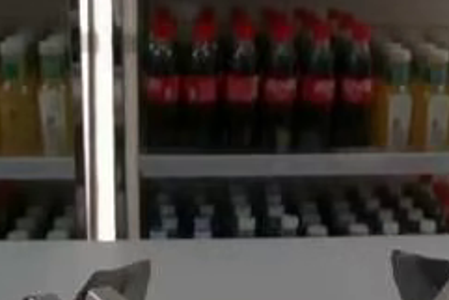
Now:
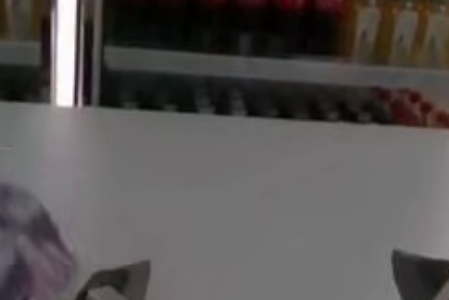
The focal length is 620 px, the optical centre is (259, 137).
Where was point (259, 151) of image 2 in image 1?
[284, 277]
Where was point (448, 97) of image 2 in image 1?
out of view
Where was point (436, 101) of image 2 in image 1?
out of view
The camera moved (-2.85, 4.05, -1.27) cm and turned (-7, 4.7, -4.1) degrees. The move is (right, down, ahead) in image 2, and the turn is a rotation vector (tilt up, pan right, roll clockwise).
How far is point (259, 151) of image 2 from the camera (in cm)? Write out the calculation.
Match in image 1: (284, 277)
Lens distortion: small
With the camera's turn undone = (284, 277) rotated by (7, -4.7, 4.1) degrees = (226, 199)
Disparity in y = 199 - 151 = 48 px
Pixels from centre = 199 - 137 = 62 px
Depth = (focal length * move down - pixels from centre * move ahead) / disparity = (620 * 4.05 - 62 * (-1.27)) / 48 = (2511 - (-78.74)) / 48 = 2589.74 / 48 = 54.0 cm
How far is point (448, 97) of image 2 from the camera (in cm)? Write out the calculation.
Match in image 1: out of view, so can't triangulate
Depth ≈ 151.6 cm
